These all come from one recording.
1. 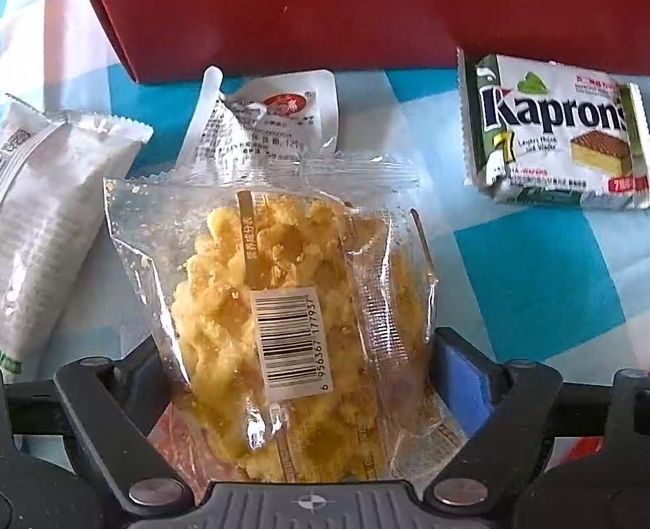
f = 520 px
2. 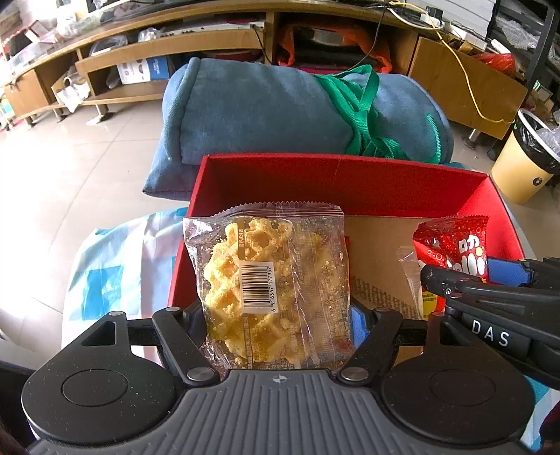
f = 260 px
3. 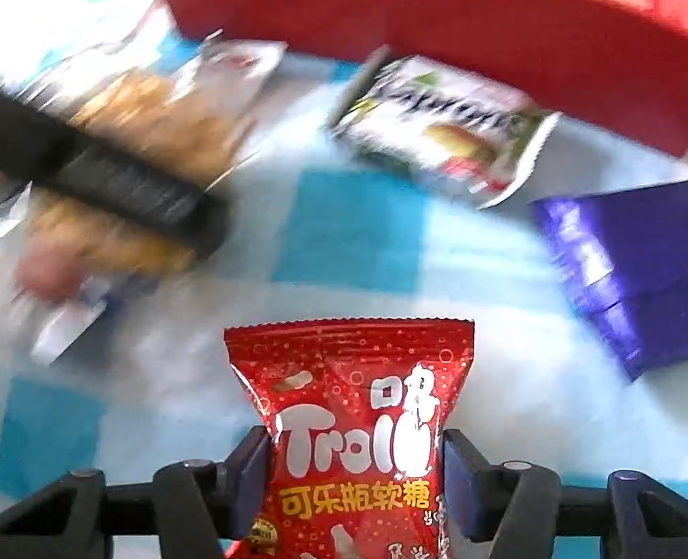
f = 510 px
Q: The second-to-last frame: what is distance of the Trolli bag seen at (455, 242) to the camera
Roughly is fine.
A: The camera is separated from the Trolli bag seen at (455, 242) by 16 cm.
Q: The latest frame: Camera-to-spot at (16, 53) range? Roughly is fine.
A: The distance between the lens and the spot at (16, 53) is 31 cm.
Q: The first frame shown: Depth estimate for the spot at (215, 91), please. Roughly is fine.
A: The camera is separated from the spot at (215, 91) by 18 cm.
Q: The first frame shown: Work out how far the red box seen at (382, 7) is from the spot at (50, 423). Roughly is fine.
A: In the real scene, the red box seen at (382, 7) and the spot at (50, 423) are separated by 16 cm, point to point.
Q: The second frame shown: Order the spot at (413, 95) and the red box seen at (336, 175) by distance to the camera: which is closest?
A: Between the red box seen at (336, 175) and the spot at (413, 95), the nearer to the camera turns out to be the red box seen at (336, 175).
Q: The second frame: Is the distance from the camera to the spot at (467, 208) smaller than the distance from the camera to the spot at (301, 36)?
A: Yes
